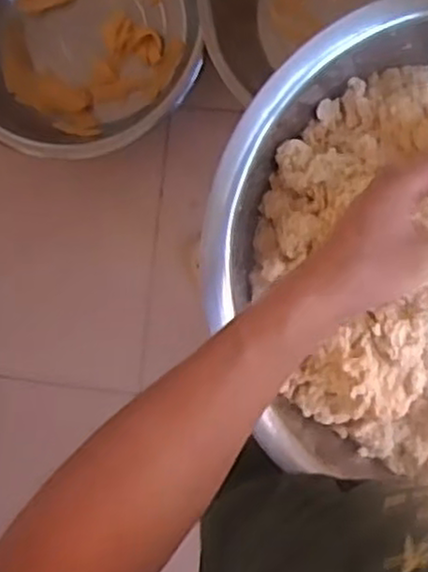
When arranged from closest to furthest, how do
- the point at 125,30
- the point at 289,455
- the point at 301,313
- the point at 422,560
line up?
1. the point at 422,560
2. the point at 301,313
3. the point at 289,455
4. the point at 125,30

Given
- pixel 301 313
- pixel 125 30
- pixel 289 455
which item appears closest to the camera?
pixel 301 313

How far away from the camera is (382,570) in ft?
1.277

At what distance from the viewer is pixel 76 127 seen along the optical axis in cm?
143.9

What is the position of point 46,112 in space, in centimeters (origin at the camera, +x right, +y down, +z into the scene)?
(-33.6, -34.7, 141.1)

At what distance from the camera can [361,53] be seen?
608mm

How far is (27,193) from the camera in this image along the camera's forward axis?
5.257 feet

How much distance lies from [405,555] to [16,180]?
1348 millimetres

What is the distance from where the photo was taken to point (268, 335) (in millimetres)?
424

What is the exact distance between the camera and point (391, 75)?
0.631 meters

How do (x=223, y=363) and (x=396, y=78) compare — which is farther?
(x=396, y=78)

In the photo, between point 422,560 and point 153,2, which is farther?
point 153,2

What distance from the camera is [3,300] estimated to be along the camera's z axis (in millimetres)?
1661

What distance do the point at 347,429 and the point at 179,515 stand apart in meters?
0.254

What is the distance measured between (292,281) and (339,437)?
0.259 metres

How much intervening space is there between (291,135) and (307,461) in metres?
0.276

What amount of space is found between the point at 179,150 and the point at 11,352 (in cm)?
61.4

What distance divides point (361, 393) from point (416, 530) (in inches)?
6.91

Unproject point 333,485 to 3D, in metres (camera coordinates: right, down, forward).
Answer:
(0.091, 0.147, 0.561)

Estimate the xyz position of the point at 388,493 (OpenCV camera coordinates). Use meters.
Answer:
(0.116, 0.134, 0.490)

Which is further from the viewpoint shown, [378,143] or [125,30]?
[125,30]

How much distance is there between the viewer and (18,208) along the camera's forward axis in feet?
5.318

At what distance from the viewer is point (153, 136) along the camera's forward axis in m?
1.460
